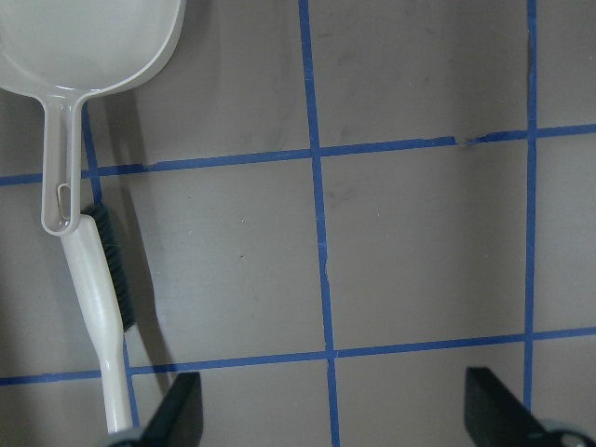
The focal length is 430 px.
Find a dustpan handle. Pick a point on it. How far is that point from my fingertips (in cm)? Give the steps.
Where the fingertips would meet: pixel (332, 380), depth ≈ 16.0 cm
Dustpan handle: pixel (60, 188), depth ≈ 40.4 cm
Forward = object depth - fingertip depth = 40.4 - 16.0 = 24.4 cm
Right of the fingertips ≈ -23.5 cm
Down from the fingertips ≈ -9.2 cm
Straight-line distance = sqrt(forward^2 + right^2 + down^2) = sqrt(24.4^2 + (-23.5)^2 + (-9.2)^2) = 35.1 cm
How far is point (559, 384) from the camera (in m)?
0.53
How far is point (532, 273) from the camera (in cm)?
50.5
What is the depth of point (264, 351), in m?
0.52
